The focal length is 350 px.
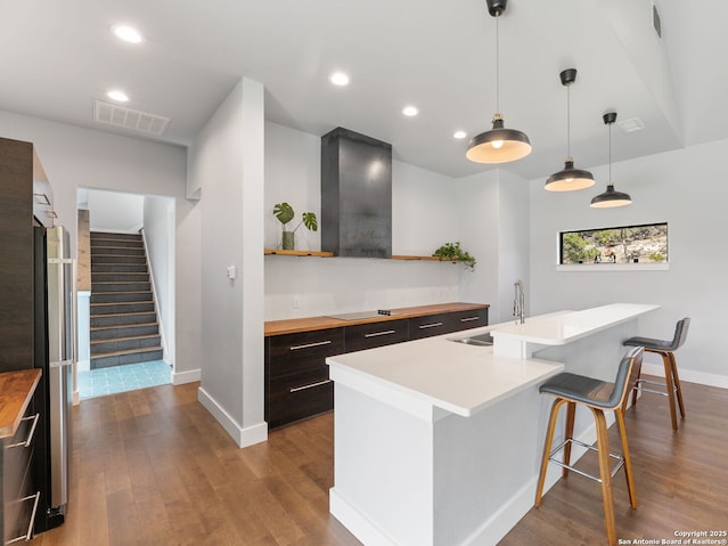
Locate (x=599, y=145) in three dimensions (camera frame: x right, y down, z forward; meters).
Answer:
(2.74, -1.48, 4.09)

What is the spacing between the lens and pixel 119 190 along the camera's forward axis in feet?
12.3

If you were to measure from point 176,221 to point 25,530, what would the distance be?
3.17 metres

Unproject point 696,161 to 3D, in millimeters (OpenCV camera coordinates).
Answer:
(3888, -1304, 4116)

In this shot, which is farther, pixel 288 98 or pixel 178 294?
pixel 178 294

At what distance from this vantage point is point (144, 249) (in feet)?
23.5

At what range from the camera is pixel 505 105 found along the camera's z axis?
3141 millimetres

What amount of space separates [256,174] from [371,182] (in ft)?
4.92

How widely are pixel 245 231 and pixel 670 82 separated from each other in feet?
14.0

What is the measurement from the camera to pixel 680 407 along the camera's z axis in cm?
318

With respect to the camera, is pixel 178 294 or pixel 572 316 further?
pixel 178 294

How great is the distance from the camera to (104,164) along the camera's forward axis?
3658 millimetres

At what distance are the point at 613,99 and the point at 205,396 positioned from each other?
4558 mm

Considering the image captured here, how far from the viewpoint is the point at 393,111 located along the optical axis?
3.28 meters

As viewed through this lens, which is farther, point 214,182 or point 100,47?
point 214,182

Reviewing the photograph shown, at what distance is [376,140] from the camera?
396 centimetres

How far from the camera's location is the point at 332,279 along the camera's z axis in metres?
4.03

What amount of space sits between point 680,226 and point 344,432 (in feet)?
15.6

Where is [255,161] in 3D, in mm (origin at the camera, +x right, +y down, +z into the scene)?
(-846, -873, 2749)

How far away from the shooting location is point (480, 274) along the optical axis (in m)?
5.19

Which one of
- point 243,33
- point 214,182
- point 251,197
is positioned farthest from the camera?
point 214,182

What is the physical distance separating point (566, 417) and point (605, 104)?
266cm

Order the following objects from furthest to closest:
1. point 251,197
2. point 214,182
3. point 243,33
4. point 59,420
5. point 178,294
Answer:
point 178,294
point 214,182
point 251,197
point 243,33
point 59,420
